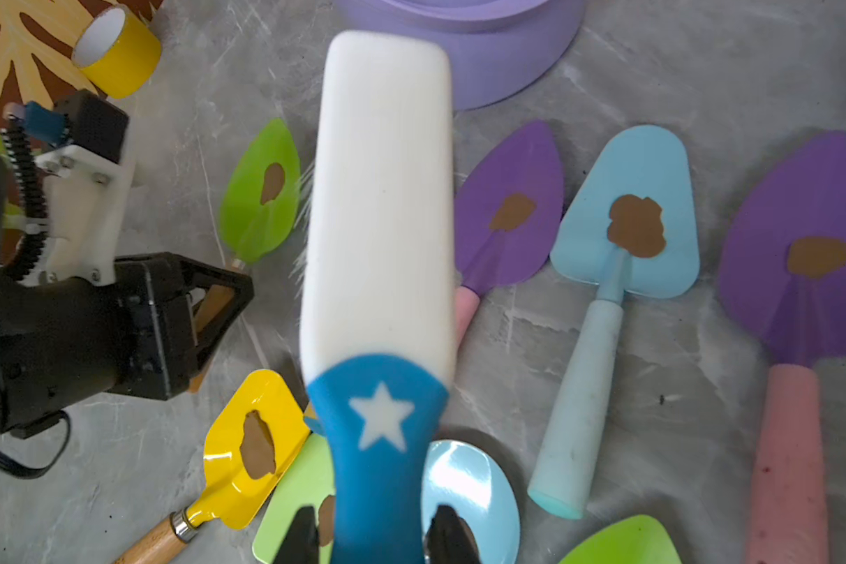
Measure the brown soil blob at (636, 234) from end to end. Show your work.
Actual size ≈ 3.3 cm
Edges: (636, 196), (636, 257)
Size in the image = 257 - 196 = 61 px
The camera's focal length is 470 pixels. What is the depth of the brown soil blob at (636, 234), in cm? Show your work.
Distance from the camera = focal length × actual size / size in the image = 470 × 3.3 / 61 = 25.4 cm
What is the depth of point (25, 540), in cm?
37.5
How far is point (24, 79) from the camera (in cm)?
55.4
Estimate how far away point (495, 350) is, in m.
0.28
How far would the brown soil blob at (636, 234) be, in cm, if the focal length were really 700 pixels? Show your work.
Distance from the camera = focal length × actual size / size in the image = 700 × 3.3 / 61 = 37.9 cm
